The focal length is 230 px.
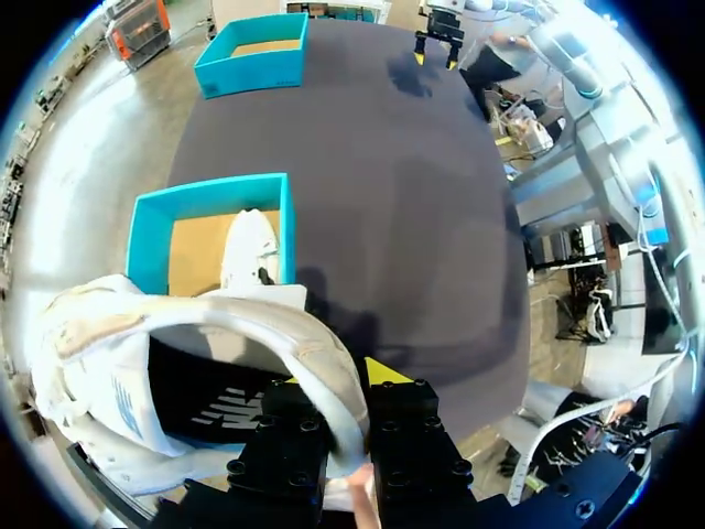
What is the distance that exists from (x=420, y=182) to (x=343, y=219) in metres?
0.219

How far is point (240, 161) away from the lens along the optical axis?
456 millimetres

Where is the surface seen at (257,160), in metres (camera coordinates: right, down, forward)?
(-0.215, -0.251, 0.462)

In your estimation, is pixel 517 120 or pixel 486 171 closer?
pixel 486 171

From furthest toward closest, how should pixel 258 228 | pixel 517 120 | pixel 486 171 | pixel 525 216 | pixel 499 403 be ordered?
pixel 517 120, pixel 525 216, pixel 486 171, pixel 499 403, pixel 258 228

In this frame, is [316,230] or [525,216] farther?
[525,216]

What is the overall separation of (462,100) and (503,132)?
175.7cm

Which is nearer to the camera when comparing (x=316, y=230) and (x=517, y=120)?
(x=316, y=230)

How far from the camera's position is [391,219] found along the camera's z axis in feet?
1.622

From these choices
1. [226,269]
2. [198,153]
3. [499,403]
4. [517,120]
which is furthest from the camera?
[517,120]

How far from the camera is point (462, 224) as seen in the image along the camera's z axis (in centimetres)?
52.6

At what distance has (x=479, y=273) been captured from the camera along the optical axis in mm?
518

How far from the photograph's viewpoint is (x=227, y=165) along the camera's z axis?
0.450 m

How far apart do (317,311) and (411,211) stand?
0.985ft

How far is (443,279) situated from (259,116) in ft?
2.022

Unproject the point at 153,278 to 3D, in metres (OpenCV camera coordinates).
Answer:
(-0.387, 0.017, 0.336)

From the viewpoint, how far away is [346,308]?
0.454 m

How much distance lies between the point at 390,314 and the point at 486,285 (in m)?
0.271

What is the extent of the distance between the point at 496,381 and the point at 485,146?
0.718m

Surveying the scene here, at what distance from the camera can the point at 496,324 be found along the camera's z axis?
0.511 m

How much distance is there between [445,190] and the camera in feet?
1.744

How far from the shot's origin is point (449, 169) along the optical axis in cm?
54.4

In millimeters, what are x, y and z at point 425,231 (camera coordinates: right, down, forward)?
(170, -86, 505)
